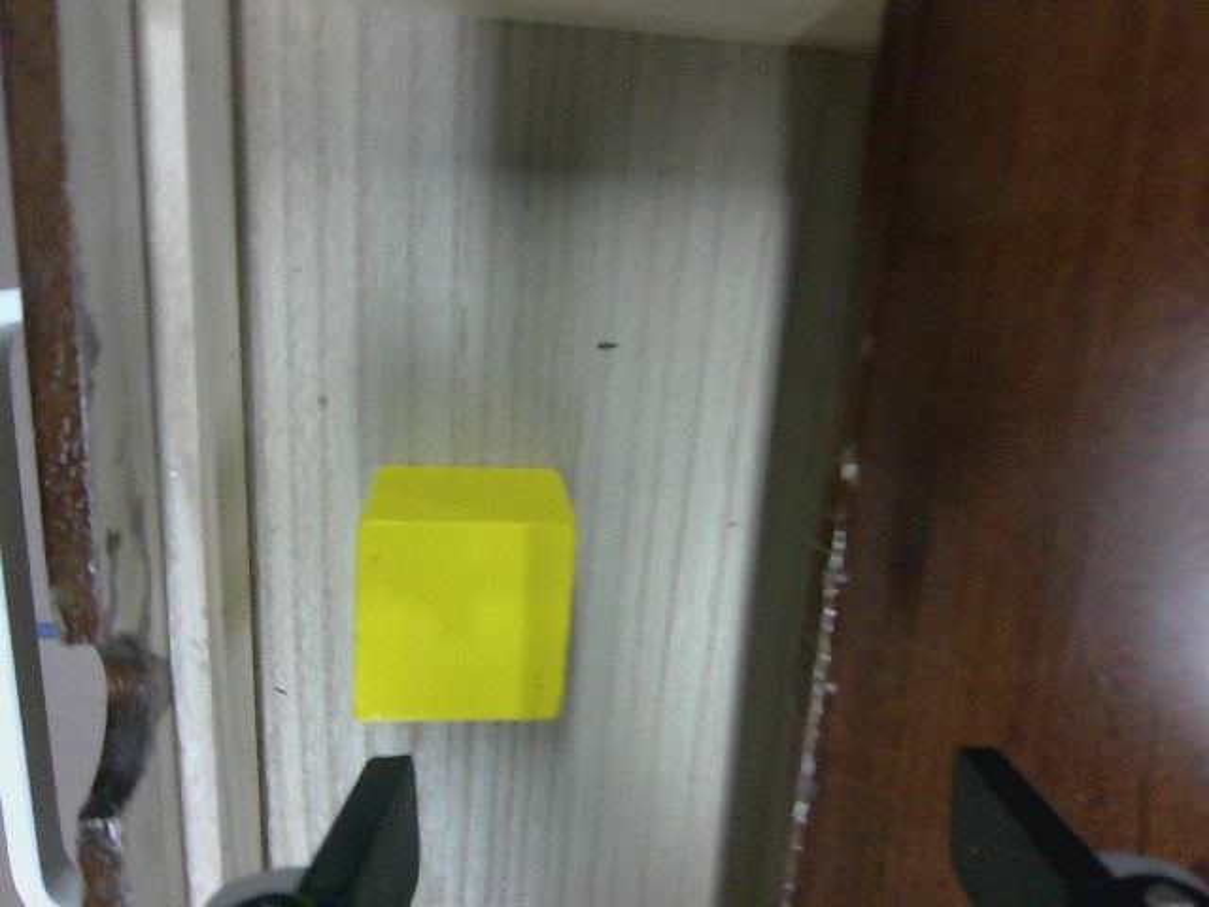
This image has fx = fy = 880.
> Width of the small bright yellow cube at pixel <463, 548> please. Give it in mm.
47 millimeters
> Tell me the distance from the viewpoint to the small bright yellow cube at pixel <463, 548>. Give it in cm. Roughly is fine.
20 centimeters
